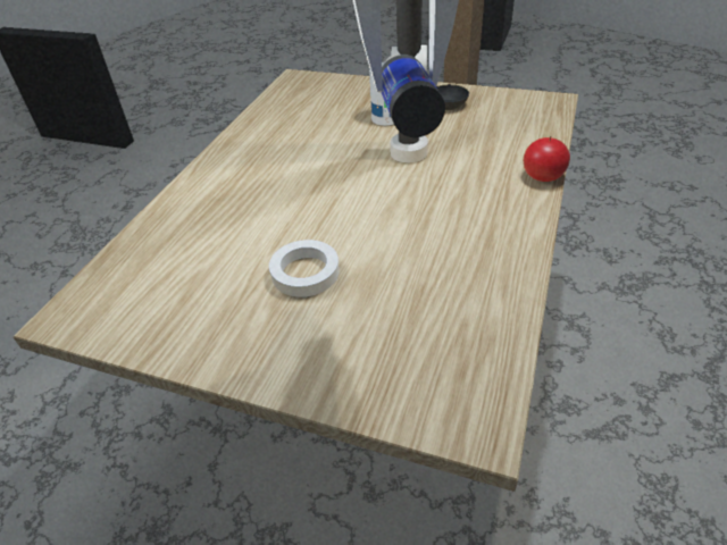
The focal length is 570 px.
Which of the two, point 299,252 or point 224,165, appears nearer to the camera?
point 299,252

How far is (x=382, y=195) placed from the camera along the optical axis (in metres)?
1.07

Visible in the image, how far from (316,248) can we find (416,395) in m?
0.31

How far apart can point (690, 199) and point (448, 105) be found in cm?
139.3

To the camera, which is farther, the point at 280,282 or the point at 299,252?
the point at 299,252

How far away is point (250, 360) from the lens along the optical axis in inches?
31.24

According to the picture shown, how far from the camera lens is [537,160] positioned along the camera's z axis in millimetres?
1030

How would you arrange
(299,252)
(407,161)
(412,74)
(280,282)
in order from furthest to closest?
(407,161) > (299,252) > (280,282) > (412,74)

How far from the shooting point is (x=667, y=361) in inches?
64.24

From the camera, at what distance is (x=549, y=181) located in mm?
1059

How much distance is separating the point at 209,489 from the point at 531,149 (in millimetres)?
1098

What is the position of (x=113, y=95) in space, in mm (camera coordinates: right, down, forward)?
(-1149, -809, 2572)

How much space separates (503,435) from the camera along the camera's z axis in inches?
27.11

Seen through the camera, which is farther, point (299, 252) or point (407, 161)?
point (407, 161)

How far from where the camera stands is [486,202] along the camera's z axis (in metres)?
1.04

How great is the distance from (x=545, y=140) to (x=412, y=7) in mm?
333

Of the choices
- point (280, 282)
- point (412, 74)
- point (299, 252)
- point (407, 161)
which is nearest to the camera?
point (412, 74)

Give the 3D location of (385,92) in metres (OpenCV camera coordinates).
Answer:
(0.024, -0.201, 0.633)

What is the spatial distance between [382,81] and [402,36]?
38.7 cm

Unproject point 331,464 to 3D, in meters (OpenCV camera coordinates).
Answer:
(-0.083, 0.492, 1.446)

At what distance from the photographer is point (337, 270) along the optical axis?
90.6cm

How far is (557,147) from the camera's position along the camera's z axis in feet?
3.37

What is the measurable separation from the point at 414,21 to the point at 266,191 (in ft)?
1.34
